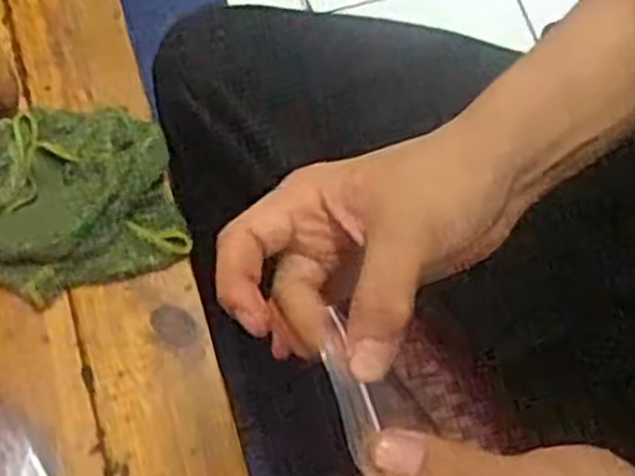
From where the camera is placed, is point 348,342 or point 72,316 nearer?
point 348,342

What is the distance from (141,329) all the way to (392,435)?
35.2cm

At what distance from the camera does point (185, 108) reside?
64.2cm

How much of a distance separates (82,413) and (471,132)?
37.4cm

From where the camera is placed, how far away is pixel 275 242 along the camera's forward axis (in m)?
0.343

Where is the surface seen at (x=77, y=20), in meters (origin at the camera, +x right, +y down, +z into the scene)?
(-0.202, -0.184, 0.711)

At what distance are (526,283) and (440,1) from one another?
2.891 ft

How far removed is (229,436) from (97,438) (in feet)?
0.308

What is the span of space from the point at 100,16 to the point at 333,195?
451 millimetres

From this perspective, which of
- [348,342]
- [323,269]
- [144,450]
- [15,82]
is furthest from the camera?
[15,82]

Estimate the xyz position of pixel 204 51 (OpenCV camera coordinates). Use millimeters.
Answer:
(-85, -140, 636)

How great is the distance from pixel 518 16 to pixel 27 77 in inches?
32.60

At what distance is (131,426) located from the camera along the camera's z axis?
1.972 ft

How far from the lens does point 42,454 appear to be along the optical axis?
58.5 centimetres

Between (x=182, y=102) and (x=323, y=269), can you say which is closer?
(x=323, y=269)

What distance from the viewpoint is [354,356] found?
0.323m

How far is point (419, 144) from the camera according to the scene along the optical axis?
365 mm

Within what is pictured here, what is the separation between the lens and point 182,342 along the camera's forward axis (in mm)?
621

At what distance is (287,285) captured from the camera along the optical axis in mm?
349

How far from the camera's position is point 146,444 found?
23.53 inches

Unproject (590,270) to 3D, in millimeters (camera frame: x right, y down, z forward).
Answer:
(153, 18, 487)

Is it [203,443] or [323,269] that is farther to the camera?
[203,443]

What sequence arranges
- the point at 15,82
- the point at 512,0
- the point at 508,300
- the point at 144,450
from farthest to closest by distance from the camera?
the point at 512,0
the point at 15,82
the point at 144,450
the point at 508,300
